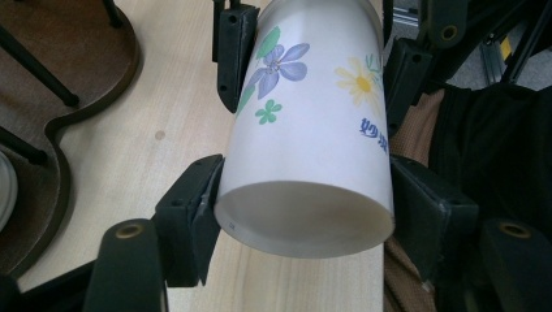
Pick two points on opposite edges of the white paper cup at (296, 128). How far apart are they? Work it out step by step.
Actual size ≈ 4.2 cm
Opposite edges: (234, 128), (386, 128)
Size in the image = 386 − 234 = 152 px
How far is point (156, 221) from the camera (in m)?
0.065
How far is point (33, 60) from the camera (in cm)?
13.2
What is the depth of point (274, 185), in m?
0.064
